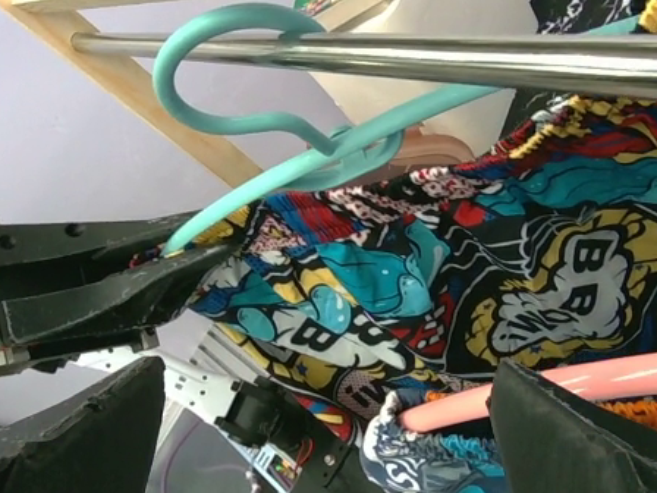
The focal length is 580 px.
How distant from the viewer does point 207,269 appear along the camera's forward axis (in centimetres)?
31.1

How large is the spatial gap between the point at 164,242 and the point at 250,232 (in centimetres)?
5.2

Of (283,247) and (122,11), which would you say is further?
(122,11)

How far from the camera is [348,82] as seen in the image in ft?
2.615

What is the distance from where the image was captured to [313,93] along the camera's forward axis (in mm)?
1026

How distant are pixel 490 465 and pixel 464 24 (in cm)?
67.1

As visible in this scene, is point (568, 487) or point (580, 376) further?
point (580, 376)

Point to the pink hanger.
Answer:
(644, 379)

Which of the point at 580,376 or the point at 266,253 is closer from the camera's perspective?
the point at 580,376

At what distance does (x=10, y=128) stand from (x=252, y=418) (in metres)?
0.505

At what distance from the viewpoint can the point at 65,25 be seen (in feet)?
1.000

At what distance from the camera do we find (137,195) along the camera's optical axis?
0.904m

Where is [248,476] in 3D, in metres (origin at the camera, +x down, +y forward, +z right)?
(0.333, 0.810, -0.116)

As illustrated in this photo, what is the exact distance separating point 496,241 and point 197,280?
0.168 meters

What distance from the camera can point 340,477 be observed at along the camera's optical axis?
2.348 feet

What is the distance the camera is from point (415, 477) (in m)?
0.244

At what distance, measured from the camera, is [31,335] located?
274 millimetres

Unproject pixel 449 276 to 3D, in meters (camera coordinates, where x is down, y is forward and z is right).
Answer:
(0.013, 0.253, 0.053)
